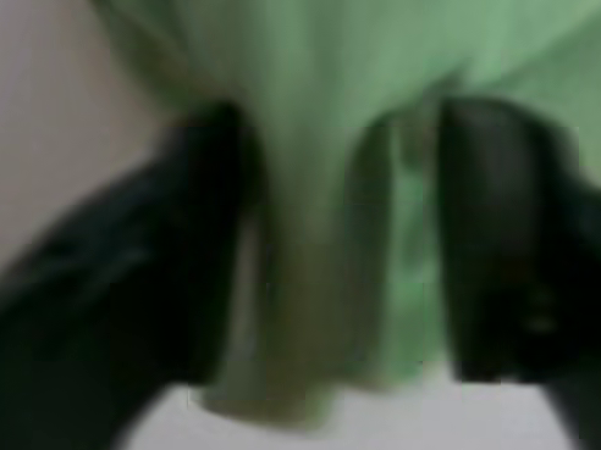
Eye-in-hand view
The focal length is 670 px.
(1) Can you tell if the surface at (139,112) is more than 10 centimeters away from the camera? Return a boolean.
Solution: true
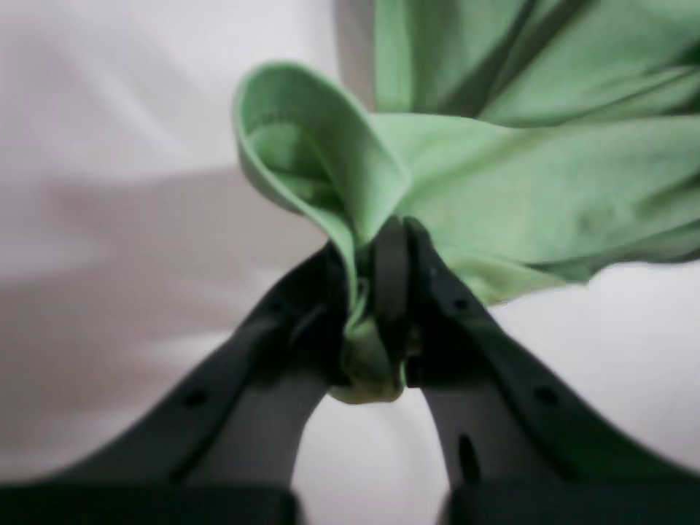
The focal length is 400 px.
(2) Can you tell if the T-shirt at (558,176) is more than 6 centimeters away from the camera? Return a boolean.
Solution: true
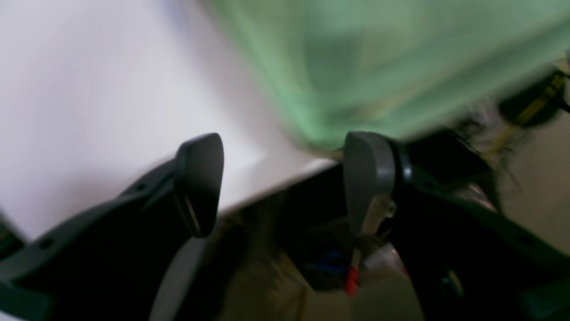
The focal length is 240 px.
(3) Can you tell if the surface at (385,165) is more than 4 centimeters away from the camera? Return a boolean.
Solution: true
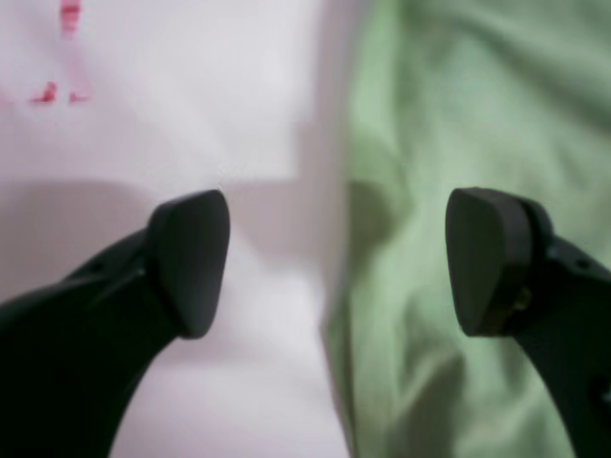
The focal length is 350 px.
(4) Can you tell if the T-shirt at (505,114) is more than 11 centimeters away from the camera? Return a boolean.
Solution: true
